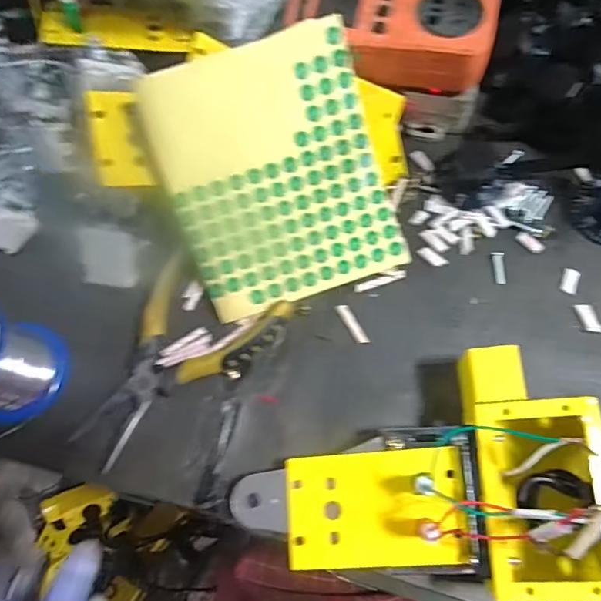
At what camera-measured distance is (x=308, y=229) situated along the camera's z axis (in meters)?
0.31

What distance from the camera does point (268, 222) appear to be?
12.20 inches

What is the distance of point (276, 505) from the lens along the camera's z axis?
254 millimetres

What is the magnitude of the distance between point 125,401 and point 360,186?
206 millimetres

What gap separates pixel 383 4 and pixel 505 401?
0.26m

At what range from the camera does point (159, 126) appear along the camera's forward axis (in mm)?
301

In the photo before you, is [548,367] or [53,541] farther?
[53,541]

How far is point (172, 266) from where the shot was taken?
0.32 meters

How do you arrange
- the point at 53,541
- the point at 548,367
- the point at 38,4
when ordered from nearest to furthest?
1. the point at 548,367
2. the point at 38,4
3. the point at 53,541

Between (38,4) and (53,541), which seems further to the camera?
(53,541)

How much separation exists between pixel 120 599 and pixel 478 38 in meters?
1.04

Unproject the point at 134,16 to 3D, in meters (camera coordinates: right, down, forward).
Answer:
(-0.119, -0.204, 0.368)

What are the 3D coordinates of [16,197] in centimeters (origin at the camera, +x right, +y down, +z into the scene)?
(-20.1, -7.1, 34.9)

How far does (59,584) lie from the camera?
28.6 cm

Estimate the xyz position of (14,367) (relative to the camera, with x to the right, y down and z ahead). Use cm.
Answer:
(-16.9, 4.1, 28.1)

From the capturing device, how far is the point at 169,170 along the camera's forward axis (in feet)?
1.00

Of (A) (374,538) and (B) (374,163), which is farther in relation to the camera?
(B) (374,163)

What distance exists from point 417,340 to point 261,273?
11.1cm

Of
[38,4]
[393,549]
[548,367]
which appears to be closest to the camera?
[393,549]

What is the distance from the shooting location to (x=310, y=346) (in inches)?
11.75

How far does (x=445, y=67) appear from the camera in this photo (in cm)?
30.3

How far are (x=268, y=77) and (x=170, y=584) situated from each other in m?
0.98

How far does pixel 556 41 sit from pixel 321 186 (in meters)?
0.20
